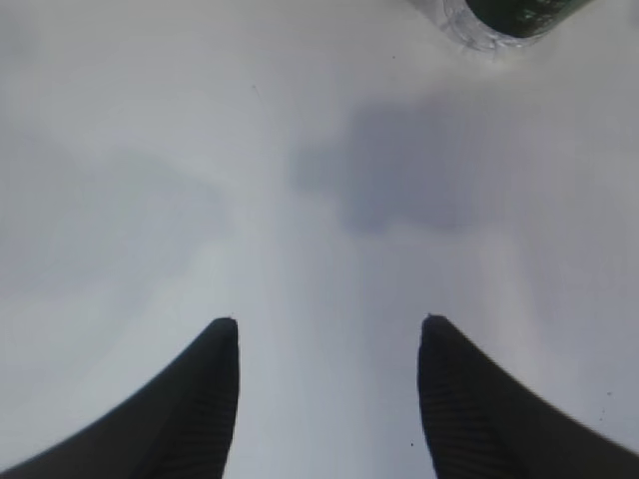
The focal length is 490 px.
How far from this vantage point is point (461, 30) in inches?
9.66

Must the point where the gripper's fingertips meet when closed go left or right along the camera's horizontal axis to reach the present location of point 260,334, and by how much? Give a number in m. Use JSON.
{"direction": "left", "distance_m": 0.032}

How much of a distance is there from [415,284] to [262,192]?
91mm

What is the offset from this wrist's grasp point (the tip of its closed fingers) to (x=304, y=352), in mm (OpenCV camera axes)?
(-10, 33, 124)

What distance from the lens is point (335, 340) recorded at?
0.806 ft

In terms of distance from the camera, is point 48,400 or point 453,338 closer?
point 453,338

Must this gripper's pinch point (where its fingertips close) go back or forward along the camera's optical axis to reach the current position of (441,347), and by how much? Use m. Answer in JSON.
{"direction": "back", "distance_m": 0.020}

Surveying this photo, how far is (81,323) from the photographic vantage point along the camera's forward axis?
238 millimetres

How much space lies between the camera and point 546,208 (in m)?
0.254

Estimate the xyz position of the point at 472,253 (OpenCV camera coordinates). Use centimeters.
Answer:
(7.8, 1.6, 25.1)

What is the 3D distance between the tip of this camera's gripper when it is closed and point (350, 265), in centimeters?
12.7

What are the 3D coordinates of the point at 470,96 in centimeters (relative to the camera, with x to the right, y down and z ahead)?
(7.7, -6.5, 25.2)

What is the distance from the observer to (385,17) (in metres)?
0.250

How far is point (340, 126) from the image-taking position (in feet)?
0.812

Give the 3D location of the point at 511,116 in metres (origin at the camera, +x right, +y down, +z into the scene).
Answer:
(0.098, -0.055, 0.253)

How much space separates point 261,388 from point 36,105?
0.575 feet

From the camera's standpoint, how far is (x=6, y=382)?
0.773 feet

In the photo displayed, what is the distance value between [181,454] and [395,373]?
0.185m

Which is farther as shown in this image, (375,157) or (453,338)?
(375,157)

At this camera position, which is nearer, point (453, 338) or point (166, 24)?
point (453, 338)

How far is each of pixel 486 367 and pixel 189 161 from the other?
0.614 ft

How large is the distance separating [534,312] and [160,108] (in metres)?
0.214

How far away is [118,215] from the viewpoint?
0.240m

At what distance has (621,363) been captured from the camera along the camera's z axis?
0.837ft

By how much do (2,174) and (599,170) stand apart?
0.973 feet
